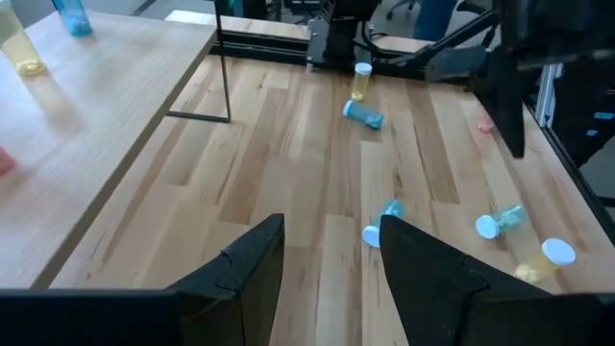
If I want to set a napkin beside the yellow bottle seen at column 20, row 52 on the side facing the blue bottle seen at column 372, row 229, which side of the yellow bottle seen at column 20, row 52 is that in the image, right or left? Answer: Right
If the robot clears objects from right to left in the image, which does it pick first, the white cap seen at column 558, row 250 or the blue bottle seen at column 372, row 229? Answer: The white cap
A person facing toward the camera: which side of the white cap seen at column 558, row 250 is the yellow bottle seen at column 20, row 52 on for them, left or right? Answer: Right
